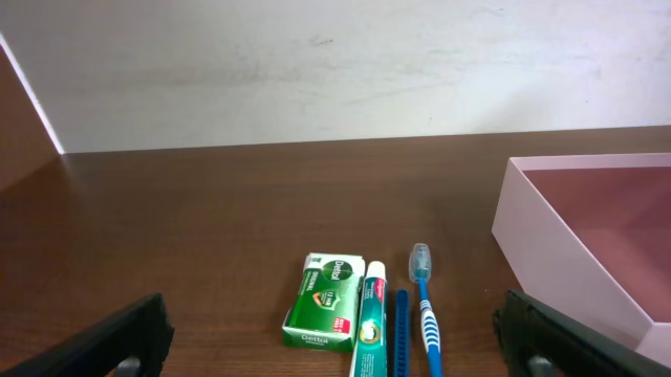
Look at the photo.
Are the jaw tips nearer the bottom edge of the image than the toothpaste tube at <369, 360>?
Nope.

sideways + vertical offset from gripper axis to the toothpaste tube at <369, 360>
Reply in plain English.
Aligning the claw with the toothpaste tube at <369, 360> in the gripper's frame takes 2.5 cm right and 14.9 cm down.

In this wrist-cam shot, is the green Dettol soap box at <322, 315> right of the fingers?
nope

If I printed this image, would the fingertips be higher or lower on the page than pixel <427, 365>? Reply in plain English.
In the image, the fingertips appear higher than pixel <427, 365>.

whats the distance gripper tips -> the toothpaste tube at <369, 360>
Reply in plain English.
The straight-line distance between the gripper tips and the toothpaste tube at <369, 360> is 17.9 cm.

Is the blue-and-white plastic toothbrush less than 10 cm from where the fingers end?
nope

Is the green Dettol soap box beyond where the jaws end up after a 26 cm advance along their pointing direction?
nope

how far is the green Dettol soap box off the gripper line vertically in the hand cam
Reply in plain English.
Measured in the wrist cam image, the green Dettol soap box's vertical distance from the end effector's aim line is 13.4 cm down.

